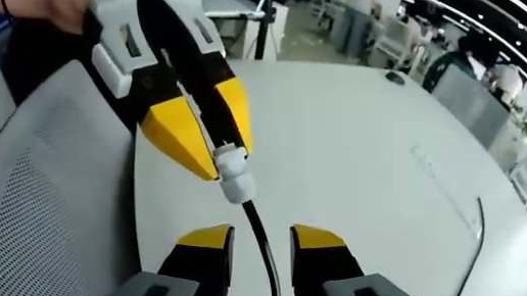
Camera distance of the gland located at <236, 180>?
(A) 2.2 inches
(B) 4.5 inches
(B)
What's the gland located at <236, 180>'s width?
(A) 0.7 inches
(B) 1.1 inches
(A)
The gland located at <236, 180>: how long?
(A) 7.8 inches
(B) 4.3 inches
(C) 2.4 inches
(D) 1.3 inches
(D)
